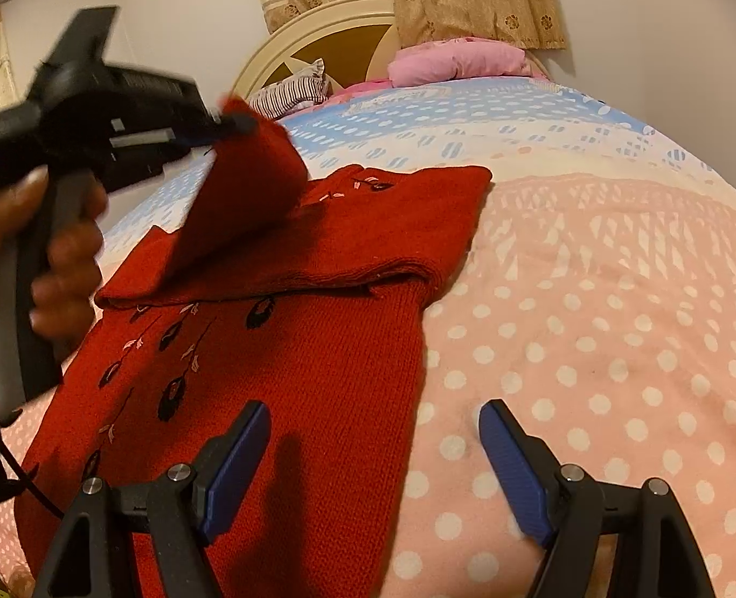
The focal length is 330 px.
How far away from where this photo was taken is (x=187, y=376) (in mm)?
174

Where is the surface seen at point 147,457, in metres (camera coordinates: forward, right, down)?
(0.133, -0.119, 0.082)

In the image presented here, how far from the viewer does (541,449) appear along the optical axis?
75 mm

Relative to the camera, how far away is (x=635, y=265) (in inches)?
5.65

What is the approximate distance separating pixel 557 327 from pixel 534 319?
0.039ft

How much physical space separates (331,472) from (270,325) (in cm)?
10.4

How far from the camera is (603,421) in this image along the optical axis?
0.091m

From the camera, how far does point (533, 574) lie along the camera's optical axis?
62 millimetres

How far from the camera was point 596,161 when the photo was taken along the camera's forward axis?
26.0 centimetres

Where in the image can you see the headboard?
(315, 26)

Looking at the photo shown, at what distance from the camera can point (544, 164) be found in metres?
0.269

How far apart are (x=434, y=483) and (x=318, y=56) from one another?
1.925m

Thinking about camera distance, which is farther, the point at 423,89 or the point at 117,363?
the point at 423,89

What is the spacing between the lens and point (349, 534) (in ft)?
0.285

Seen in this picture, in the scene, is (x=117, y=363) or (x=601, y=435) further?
(x=117, y=363)

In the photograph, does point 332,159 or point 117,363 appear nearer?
point 117,363

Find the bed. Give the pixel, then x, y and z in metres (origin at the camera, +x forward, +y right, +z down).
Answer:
[611, 349], at (0.112, 0.104, 0.020)

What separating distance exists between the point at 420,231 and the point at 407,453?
0.482 feet

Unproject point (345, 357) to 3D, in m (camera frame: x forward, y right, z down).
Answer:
(0.147, -0.010, 0.026)
